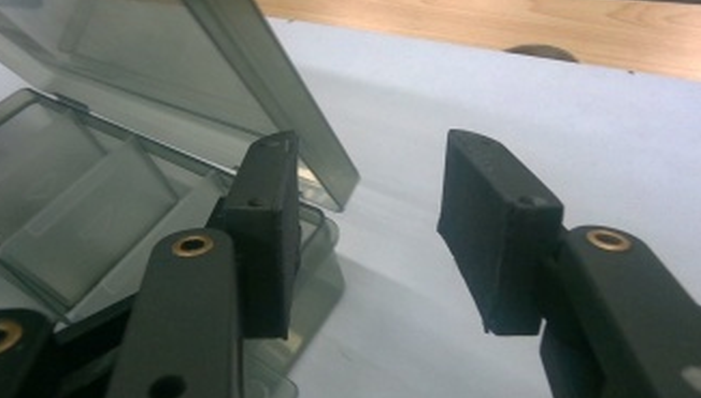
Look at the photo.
If I'm looking through this camera, how far away is the surface at <433, 353>?
[a] 26.6 centimetres
[b] 8.4 centimetres
[c] 14.9 centimetres
[d] 47.2 centimetres
-> c
What's the straight distance from the surface at <478, 336> over to the surface at <422, 274>? (Unit: cm)
-> 2.9 centimetres
Tell me how far into the scene the surface at <433, 162> sits, measured from the camera.
[a] 20.3 centimetres
[b] 13.1 centimetres
-> a
Check if the surface at <478, 336> is closer to camera than the surface at <418, 216>.
[a] Yes
[b] No
-> a
How far away from the viewer does the surface at <416, 26> sit?
[a] 31.5 centimetres
[b] 18.7 centimetres
-> a
Tell me: the surface at <422, 274> or the surface at <532, 18>, which is nearer the camera?
[a] the surface at <532, 18>
[b] the surface at <422, 274>
-> b
